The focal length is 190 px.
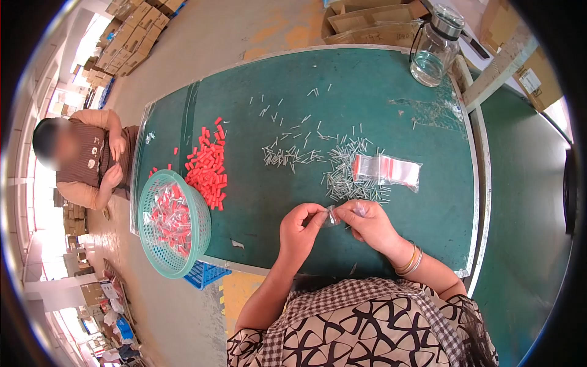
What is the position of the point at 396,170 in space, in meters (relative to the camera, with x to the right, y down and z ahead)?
(0.201, -0.042, 0.324)

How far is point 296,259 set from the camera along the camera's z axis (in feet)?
0.985

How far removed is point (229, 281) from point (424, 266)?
1411 mm

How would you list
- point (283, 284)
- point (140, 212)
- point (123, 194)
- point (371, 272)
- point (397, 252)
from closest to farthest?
point (397, 252), point (283, 284), point (371, 272), point (140, 212), point (123, 194)

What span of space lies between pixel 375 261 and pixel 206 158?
46.9 centimetres

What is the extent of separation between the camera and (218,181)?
0.438m

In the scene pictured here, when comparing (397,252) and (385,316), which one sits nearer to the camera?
(385,316)

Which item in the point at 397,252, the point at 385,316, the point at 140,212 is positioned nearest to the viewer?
the point at 385,316

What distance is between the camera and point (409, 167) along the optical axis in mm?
315

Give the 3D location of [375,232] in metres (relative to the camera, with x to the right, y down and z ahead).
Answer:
(0.128, 0.062, 0.267)

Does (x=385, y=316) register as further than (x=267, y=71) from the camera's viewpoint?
No

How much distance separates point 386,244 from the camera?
0.263m

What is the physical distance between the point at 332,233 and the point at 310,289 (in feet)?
0.408

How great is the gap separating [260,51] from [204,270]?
5.999ft

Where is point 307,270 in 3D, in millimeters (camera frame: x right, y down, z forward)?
(31, 169, 377)

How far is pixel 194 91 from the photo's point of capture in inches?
19.99

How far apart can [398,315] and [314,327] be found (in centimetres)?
10.5

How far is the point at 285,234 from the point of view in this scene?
0.984ft

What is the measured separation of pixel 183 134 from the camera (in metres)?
0.502

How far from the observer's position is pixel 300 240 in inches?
11.67

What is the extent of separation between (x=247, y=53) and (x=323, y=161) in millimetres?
1705

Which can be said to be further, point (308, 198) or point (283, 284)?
point (308, 198)

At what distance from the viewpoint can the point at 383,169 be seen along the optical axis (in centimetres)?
33.0
